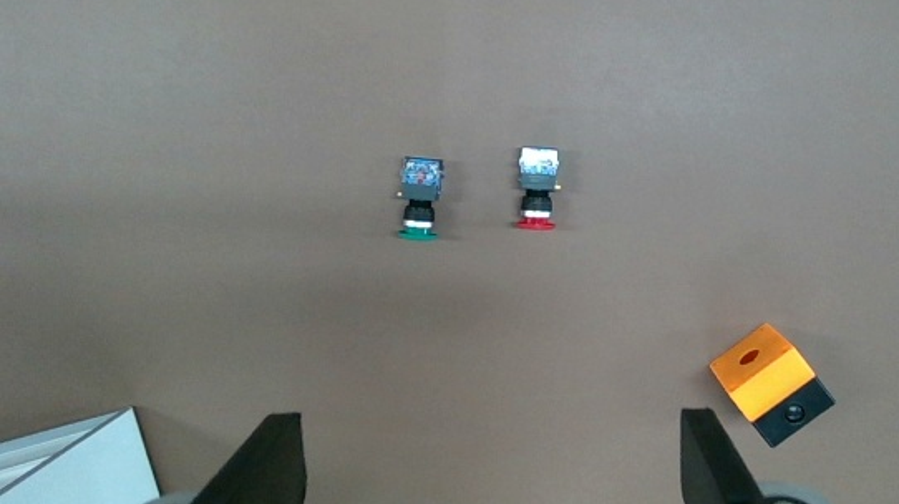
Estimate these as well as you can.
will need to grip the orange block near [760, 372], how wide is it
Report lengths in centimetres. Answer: 6.8
